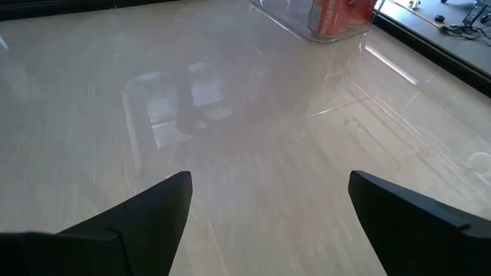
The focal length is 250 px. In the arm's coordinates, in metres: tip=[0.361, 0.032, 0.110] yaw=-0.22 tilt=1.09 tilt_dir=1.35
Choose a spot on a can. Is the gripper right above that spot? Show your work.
Can: at (327, 15)
Going straight down, the gripper lands at: (261, 260)
Offset right in the picture ~ 0.111 m
Offset up in the picture ~ 0.350 m
Picture right, in the arm's axes = (cos(yaw), sin(yaw)) = (cos(-0.22), sin(-0.22)) = (0.976, -0.218)
Picture up, in the arm's axes = (-sin(yaw), cos(yaw)) = (0.218, 0.976)
Move = offset right * picture right + offset up * picture up = 0.111 * (0.976, -0.218) + 0.350 * (0.218, 0.976) = (0.185, 0.317) m
Goal = tip + move = (0.361, 0.032) + (0.185, 0.317) = (0.546, 0.349) m
Distance to move = sqrt(0.185**2 + 0.317**2) = 0.367 m
Lined up (within 0.02 m)? 0.367 >= 0.02, so no
